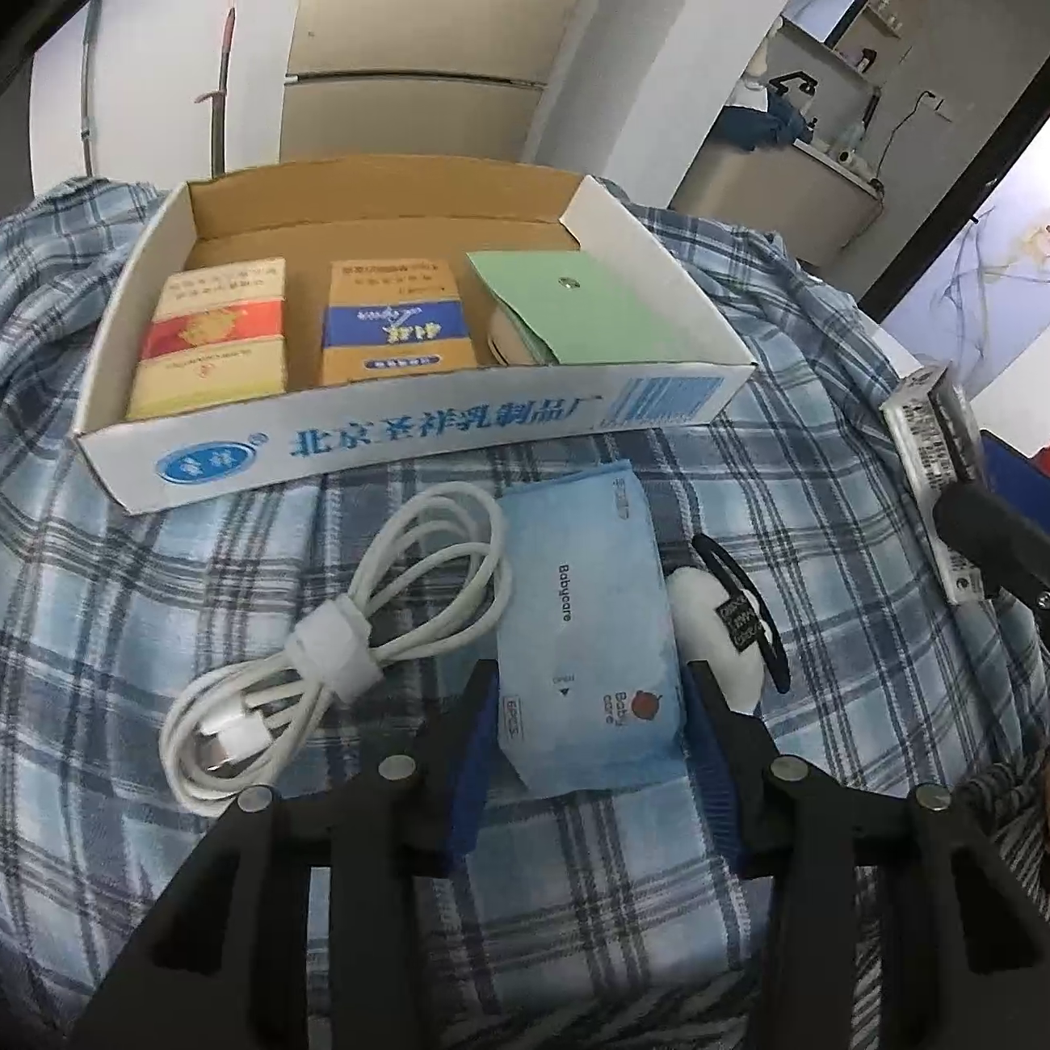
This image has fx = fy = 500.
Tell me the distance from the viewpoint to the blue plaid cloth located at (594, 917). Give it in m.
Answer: 0.106m, roughly.
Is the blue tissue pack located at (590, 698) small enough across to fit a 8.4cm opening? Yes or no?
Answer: yes
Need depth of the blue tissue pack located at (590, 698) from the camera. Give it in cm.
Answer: It's 10.8cm away.
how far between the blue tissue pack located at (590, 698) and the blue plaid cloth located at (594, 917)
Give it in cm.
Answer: My estimate is 6.6cm.
